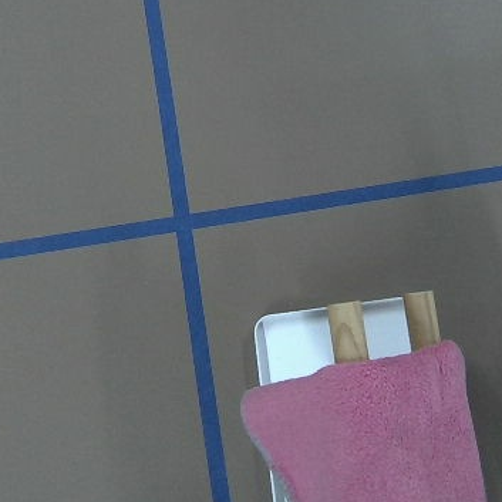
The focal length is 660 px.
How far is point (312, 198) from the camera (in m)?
0.431
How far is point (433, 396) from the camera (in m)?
0.289
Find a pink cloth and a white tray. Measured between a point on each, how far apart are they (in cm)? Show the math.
Pink cloth: at (363, 438), depth ≈ 26.6 cm
White tray: at (293, 349), depth ≈ 40.9 cm
Offset across the image ≈ 2.9 cm
Depth offset = 40.9 − 26.6 = 14.3 cm
Straight-line distance = √(offset across the image² + depth offset²) = √(2.9² + 14.3²) = 14.6 cm
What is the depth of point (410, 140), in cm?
44.5
